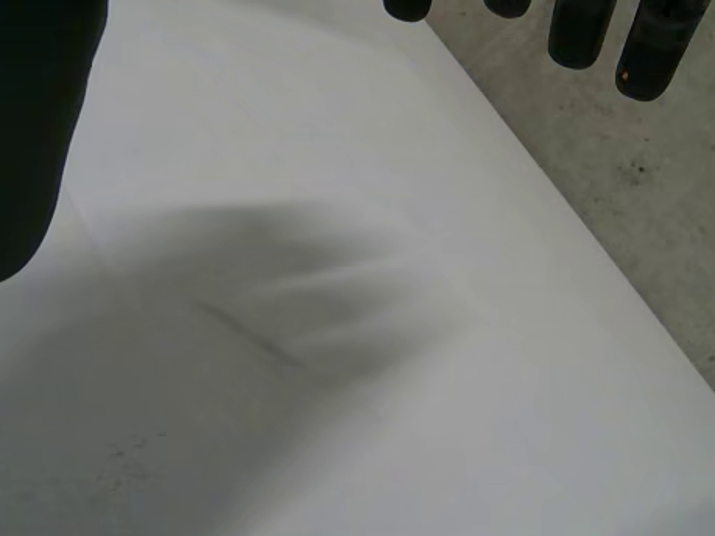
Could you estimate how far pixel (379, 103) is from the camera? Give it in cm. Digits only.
41.3
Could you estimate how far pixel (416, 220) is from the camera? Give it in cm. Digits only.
34.3
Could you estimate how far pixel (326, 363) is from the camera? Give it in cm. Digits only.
22.3
